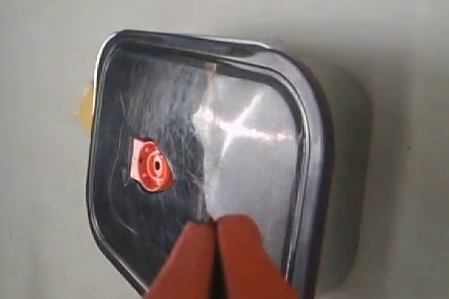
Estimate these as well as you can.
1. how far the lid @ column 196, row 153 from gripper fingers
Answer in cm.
It measures 15.7 cm.
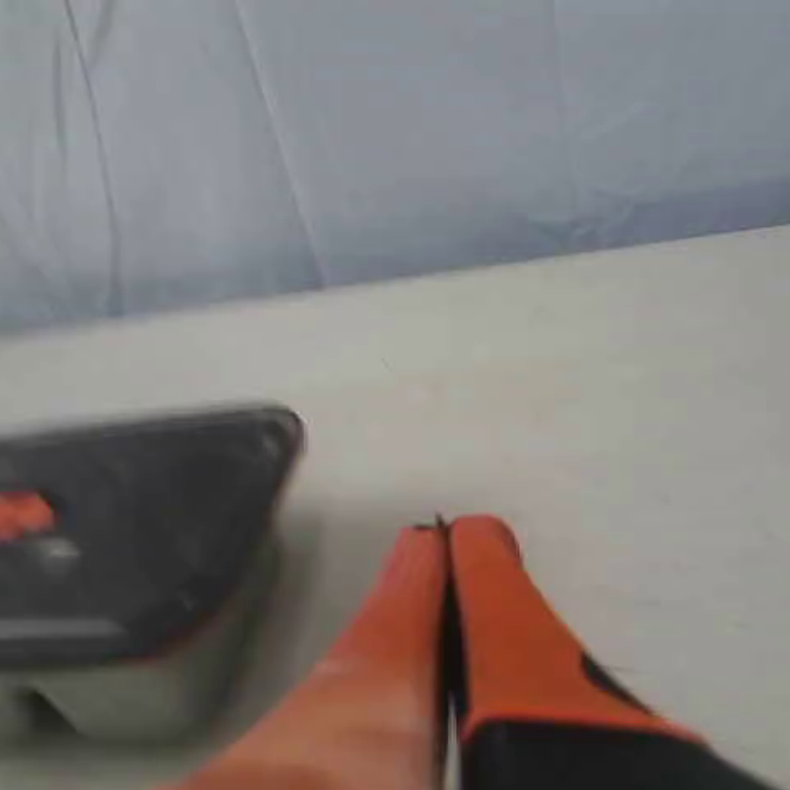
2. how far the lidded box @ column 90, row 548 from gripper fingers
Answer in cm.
It measures 27.5 cm.
